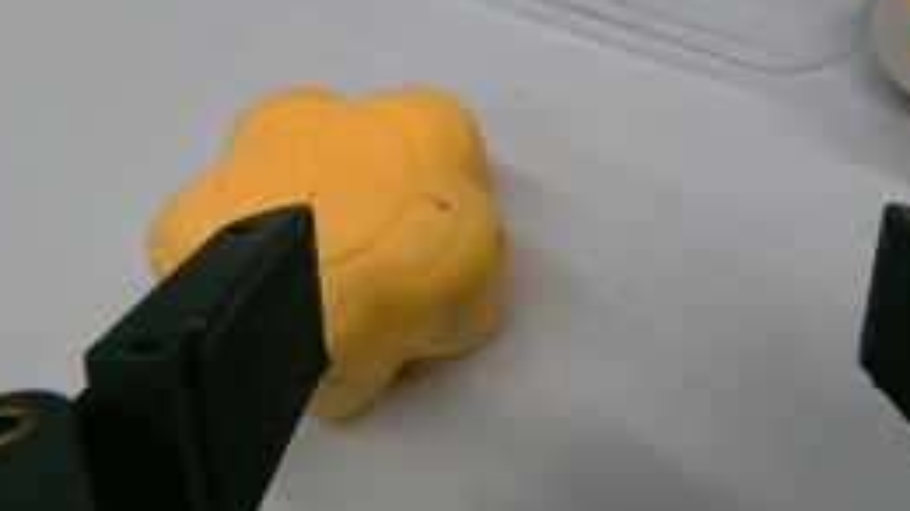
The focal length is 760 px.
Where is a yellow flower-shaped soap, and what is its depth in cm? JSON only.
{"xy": [376, 159], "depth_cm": 13.3}
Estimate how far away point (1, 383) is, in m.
0.155
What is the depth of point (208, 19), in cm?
22.1
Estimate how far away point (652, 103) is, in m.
0.182
